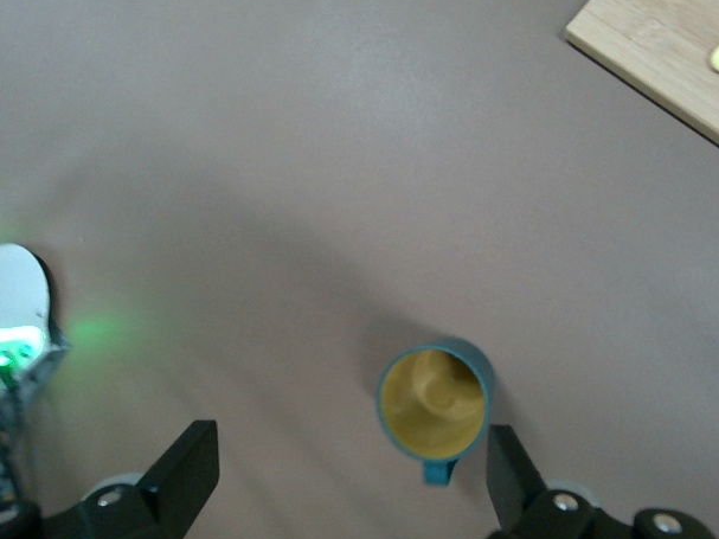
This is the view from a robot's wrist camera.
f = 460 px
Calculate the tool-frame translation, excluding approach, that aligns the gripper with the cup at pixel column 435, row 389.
The gripper should go 56 mm to the right and 58 mm down.

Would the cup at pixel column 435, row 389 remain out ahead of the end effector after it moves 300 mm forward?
Nope

